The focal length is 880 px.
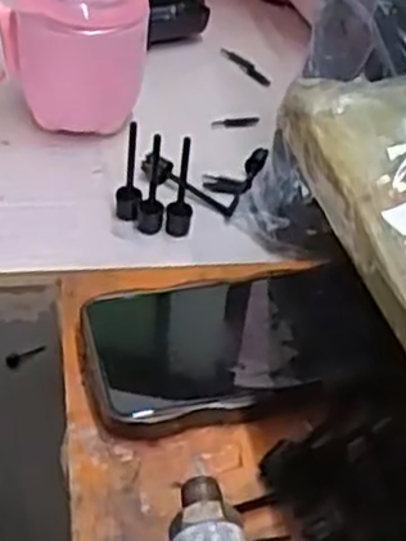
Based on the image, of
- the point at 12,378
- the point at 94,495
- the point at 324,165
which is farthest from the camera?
the point at 12,378

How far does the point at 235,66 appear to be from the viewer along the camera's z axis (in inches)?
25.53

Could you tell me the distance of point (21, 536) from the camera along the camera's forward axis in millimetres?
1181

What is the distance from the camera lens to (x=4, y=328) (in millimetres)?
1408

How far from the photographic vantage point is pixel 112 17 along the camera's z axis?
0.502 metres

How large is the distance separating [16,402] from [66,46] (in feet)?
2.514

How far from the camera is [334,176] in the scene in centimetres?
33.3

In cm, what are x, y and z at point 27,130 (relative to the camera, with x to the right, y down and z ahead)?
(-11.3, -9.0, 56.2)

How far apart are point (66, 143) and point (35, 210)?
0.215ft

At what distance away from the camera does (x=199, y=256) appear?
1.616 ft

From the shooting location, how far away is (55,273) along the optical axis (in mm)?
470

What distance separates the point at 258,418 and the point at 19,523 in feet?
2.824

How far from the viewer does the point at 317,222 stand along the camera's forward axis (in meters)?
0.484

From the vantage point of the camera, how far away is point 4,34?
55.0 centimetres

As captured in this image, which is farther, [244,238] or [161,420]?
[244,238]

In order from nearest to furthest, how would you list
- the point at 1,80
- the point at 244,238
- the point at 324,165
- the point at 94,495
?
the point at 324,165, the point at 94,495, the point at 244,238, the point at 1,80

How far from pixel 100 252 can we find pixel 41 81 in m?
0.200

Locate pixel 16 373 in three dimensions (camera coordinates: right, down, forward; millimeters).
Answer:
(-271, 148, 1296)

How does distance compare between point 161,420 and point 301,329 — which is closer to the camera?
point 161,420

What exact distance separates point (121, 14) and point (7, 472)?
839 mm

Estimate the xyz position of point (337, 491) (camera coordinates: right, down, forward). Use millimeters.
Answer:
(57, 93, 386)

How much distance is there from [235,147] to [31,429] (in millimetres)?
749

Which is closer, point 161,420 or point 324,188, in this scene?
point 324,188
